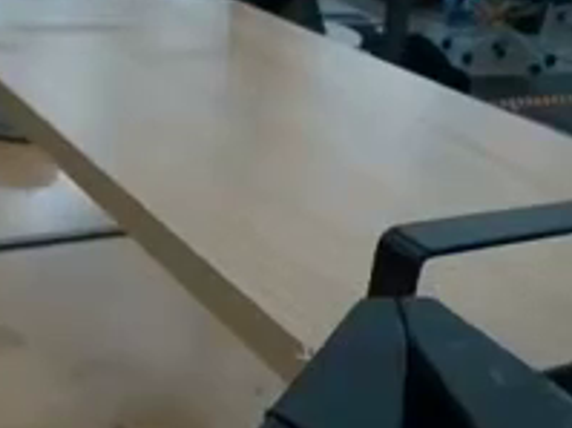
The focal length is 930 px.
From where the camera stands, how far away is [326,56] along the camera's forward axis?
1.497ft

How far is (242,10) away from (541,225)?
0.392 metres

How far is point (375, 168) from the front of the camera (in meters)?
0.315

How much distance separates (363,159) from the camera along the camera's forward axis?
1.048 feet

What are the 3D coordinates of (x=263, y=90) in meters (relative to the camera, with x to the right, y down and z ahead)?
(-0.009, -0.051, 0.384)

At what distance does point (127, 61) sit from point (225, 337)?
16.5 cm

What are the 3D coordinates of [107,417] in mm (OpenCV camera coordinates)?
(-77, 89, 411)

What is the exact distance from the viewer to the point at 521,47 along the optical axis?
14.992 feet

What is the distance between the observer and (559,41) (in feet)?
15.646

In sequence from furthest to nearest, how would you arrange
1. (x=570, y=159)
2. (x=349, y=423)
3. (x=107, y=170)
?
1. (x=570, y=159)
2. (x=107, y=170)
3. (x=349, y=423)

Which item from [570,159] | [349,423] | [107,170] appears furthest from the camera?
[570,159]

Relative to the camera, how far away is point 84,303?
50.2 cm

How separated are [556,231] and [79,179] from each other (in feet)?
0.526

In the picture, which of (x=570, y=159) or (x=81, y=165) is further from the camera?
(x=570, y=159)

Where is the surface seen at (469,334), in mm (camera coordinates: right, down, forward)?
(19, 12, 95)

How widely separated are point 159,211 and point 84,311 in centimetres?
25.6

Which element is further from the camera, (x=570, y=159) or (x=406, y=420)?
(x=570, y=159)

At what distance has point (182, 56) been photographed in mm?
417

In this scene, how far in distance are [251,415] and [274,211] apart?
189mm

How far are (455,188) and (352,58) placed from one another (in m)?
0.173

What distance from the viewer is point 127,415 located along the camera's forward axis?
41.5 cm

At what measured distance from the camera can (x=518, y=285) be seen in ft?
0.769

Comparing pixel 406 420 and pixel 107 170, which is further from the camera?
pixel 107 170
